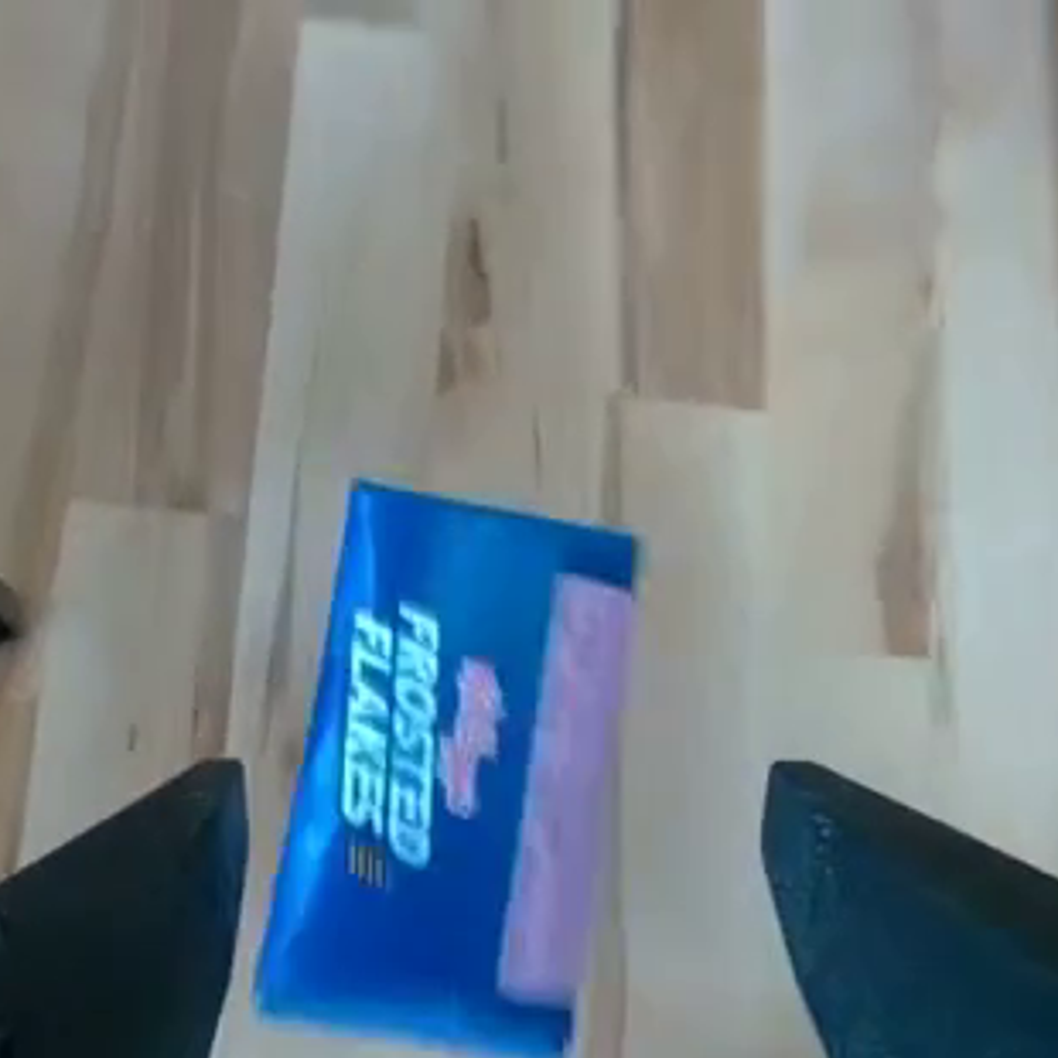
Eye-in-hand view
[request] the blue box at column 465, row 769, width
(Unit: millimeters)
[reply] 41
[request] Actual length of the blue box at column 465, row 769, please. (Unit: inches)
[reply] 2.7
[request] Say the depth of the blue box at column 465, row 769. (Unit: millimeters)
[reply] 145
